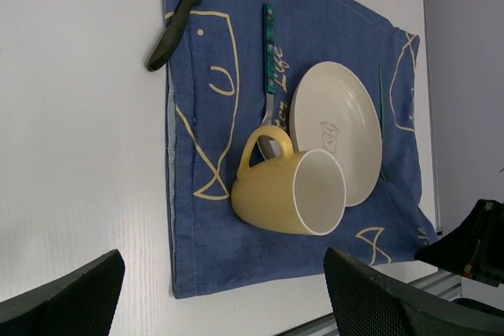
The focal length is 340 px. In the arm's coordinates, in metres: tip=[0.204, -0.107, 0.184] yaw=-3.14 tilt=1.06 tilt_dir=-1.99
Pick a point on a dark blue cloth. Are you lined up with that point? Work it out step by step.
Dark blue cloth: pixel (220, 253)
Spot straight below the gripper: (100, 241)
Offset right in the image ~ 0.121 m
Offset up in the image ~ -0.016 m
Image right, in the arm's axes = (cos(yaw), sin(yaw)) = (cos(-3.14), sin(-3.14)) = (-1.000, -0.002)
Image up, in the arm's axes = (-sin(yaw), cos(yaw)) = (0.002, -1.000)
Move = offset right * image right + offset up * image up = 0.121 * (-1.000, -0.002) + (-0.016) * (0.002, -1.000) = (-0.121, 0.016) m
New position = tip + move = (0.204, -0.107) + (-0.121, 0.016) = (0.083, -0.091) m
Distance to move = sqrt((-0.121)**2 + 0.016**2) = 0.122 m
Lined up (within 0.02 m)? 0.122 >= 0.02, so no
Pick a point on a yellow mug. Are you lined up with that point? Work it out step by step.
Yellow mug: pixel (292, 193)
Spot straight below the gripper: (100, 241)
Offset right in the image ~ 0.137 m
Offset up in the image ~ 0.041 m
Image right, in the arm's axes = (cos(yaw), sin(yaw)) = (cos(-3.14), sin(-3.14)) = (-1.000, -0.002)
Image up, in the arm's axes = (-sin(yaw), cos(yaw)) = (0.002, -1.000)
Move = offset right * image right + offset up * image up = 0.137 * (-1.000, -0.002) + 0.041 * (0.002, -1.000) = (-0.137, -0.041) m
New position = tip + move = (0.204, -0.107) + (-0.137, -0.041) = (0.067, -0.148) m
Distance to move = sqrt((-0.137)**2 + (-0.041)**2) = 0.143 m
Lined up (within 0.02 m)? 0.143 >= 0.02, so no
